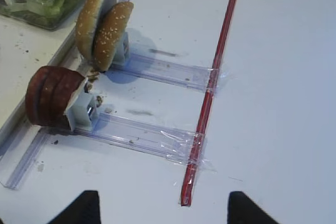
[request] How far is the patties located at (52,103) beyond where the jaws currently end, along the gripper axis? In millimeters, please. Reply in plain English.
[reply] In the pointing direction, the distance still to close between the jaws and the patties located at (52,103) is 166 millimeters.
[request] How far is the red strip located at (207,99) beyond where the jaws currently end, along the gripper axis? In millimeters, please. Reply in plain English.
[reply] In the pointing direction, the distance still to close between the jaws and the red strip located at (207,99) is 246 millimeters.
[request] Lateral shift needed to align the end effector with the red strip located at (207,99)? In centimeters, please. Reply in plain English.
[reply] Laterally, the red strip located at (207,99) lies away from the gripper tips by 5.4 centimeters to the right.
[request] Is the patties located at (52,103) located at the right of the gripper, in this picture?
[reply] No.
